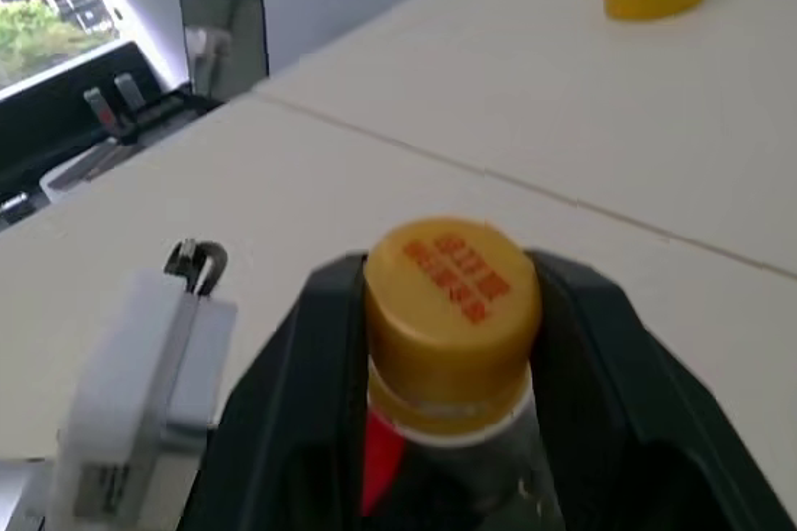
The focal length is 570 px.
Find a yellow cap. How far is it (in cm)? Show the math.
Location: (452, 287)
Edges: (450, 219), (457, 433)
Size in pixels = √((457 - 450)² + (433 - 219)²) = 214 px
Physical size ≈ 3.3 cm
Distance from the camera = focal length · physical size / size in pixels = 570 · 3.3 / 214 = 8.8 cm
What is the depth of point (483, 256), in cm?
8.8
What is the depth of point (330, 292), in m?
0.079
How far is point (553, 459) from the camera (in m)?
0.080
